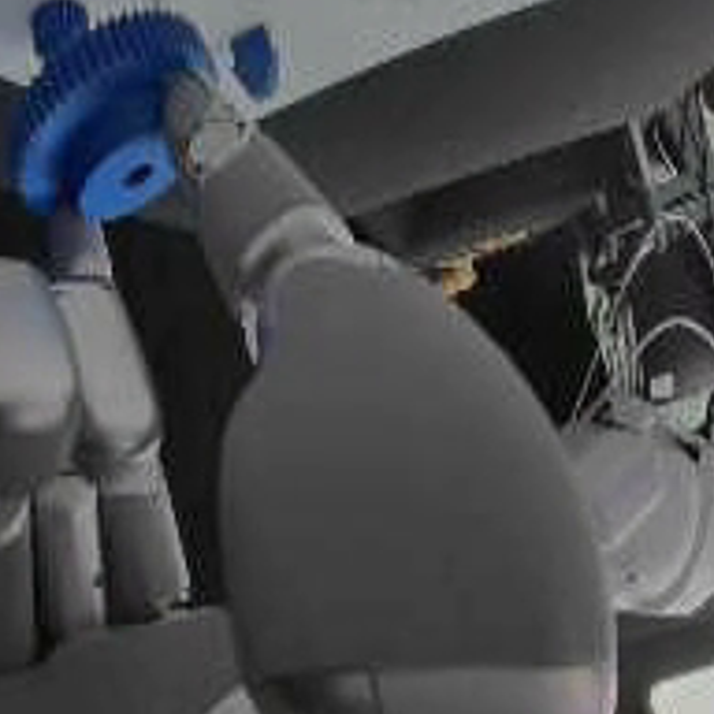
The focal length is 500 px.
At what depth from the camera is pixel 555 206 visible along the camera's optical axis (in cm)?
143.1

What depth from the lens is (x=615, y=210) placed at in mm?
1407

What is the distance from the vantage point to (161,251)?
1.03 meters

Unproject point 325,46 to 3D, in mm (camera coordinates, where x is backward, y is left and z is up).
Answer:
(-235, 10, 124)

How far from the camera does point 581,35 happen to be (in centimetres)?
31.7

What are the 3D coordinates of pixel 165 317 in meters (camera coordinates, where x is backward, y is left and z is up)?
(-1.028, 0.412, 0.068)

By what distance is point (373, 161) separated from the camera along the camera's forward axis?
484 millimetres

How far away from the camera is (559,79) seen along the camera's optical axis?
0.40 metres

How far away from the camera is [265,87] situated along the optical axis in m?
0.20

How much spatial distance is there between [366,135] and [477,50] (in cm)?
12.4

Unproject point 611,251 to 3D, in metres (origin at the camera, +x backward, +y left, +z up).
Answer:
(-1.464, -0.784, 0.239)

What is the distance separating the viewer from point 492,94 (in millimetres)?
394

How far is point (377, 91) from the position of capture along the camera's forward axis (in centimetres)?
32.2
